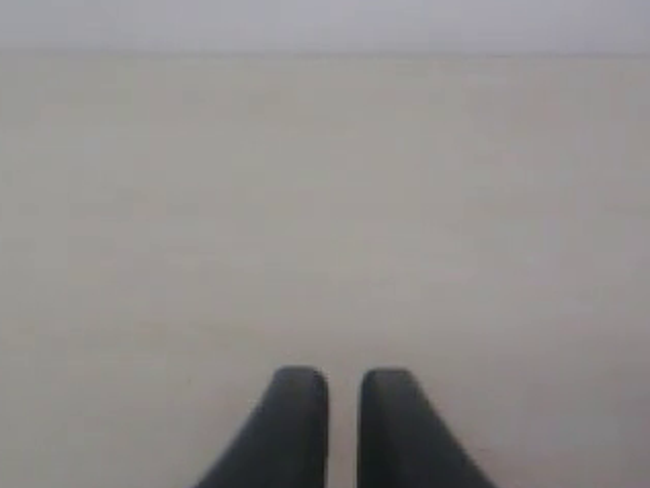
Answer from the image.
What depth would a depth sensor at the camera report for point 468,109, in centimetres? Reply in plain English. Close to 61.1 centimeters.
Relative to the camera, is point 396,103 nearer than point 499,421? no
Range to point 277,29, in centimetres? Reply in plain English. Point 277,29 sits about 67.4 centimeters away.
